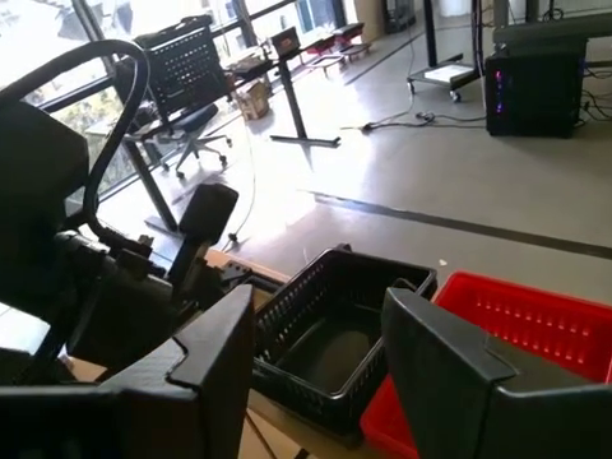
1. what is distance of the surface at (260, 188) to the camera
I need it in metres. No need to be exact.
3.06m
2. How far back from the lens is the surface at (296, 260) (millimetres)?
2224mm
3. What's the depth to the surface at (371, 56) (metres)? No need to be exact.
5.07m
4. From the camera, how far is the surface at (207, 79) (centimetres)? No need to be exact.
248cm
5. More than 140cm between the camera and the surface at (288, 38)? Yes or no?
Yes
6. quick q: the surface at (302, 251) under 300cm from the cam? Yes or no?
Yes
